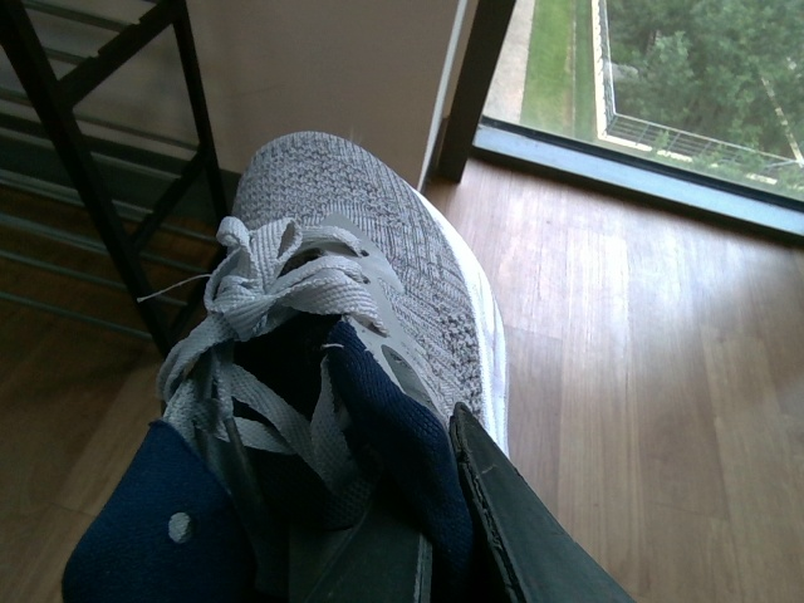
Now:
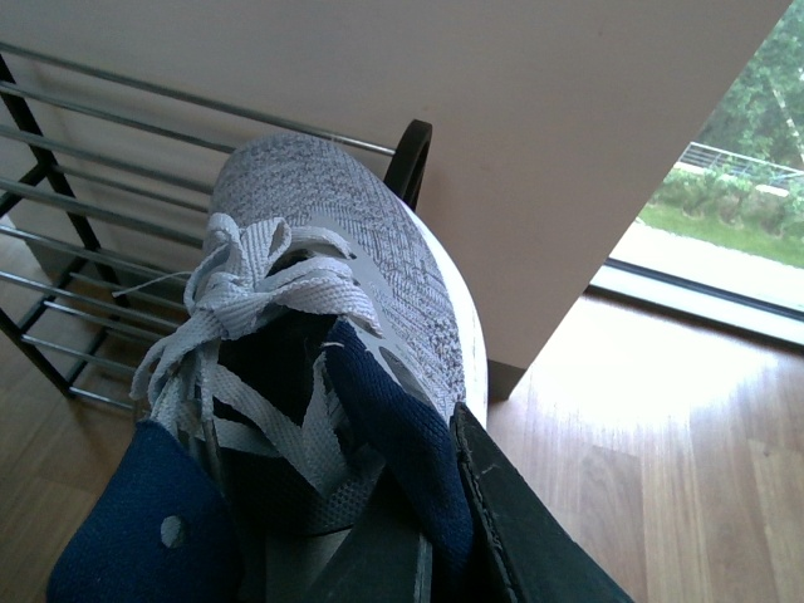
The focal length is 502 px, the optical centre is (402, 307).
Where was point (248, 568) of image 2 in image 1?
moved
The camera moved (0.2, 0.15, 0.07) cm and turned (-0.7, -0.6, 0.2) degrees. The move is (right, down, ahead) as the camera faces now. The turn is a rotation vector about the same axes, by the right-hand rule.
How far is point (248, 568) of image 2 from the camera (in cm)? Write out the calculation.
Same point in image 1: it moved, so can't triangulate
Depth: about 9.8 cm
